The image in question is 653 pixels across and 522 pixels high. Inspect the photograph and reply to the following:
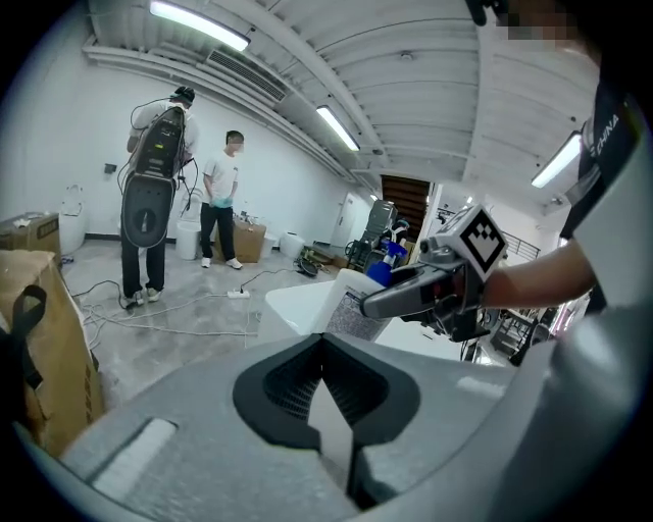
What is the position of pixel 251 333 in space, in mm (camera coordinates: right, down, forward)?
(-584, 606, 1086)

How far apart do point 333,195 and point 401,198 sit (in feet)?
6.721

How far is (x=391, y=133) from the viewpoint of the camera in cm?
216.9

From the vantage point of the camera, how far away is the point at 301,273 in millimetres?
2748

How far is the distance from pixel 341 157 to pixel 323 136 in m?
0.901

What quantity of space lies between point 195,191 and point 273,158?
168.5 centimetres

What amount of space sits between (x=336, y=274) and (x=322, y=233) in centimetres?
196.8

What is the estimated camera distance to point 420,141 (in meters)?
2.047

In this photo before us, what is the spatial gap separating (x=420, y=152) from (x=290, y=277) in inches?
133.80

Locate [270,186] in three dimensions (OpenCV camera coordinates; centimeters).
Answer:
(-114.2, -152.1, 298.8)

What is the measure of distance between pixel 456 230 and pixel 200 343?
4.370 feet

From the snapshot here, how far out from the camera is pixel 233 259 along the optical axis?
2040 mm

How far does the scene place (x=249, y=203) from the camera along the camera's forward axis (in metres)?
2.773

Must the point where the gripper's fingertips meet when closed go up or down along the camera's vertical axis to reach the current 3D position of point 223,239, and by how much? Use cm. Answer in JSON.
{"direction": "up", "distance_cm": 31.3}

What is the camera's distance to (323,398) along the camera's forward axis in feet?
1.455

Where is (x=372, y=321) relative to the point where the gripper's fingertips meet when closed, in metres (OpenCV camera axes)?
(0.047, 0.020, 0.056)

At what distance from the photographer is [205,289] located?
1.347 metres

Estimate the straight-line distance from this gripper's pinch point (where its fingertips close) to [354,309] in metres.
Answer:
0.065

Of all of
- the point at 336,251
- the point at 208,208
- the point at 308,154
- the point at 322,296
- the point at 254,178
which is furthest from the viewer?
the point at 336,251

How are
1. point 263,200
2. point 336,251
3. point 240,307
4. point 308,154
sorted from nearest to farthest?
point 240,307 < point 263,200 < point 308,154 < point 336,251

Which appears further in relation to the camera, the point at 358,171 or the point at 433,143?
the point at 358,171

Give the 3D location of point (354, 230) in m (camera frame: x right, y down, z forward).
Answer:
(1.270, -1.166, 6.509)

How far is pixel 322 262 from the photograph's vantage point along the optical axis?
3768 millimetres

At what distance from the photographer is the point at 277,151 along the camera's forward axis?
2752 mm

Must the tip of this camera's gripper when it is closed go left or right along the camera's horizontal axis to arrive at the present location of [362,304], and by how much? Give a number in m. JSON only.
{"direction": "right", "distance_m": 0.032}

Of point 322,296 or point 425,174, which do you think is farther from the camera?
point 425,174
